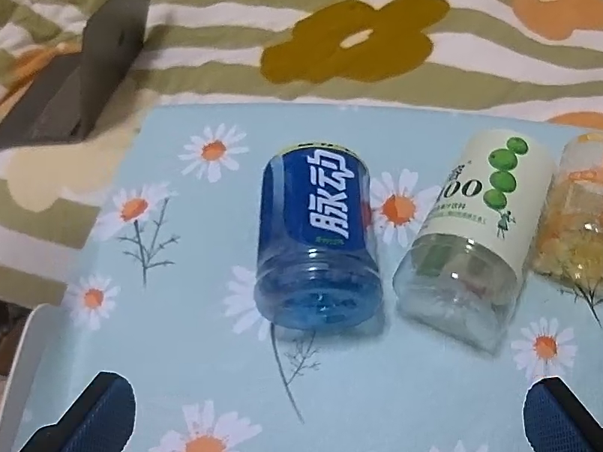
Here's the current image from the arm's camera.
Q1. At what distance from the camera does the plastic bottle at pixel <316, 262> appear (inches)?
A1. 8.5 inches

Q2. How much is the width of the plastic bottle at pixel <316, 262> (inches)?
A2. 2.2 inches

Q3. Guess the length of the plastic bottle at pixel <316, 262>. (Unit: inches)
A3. 4.0 inches

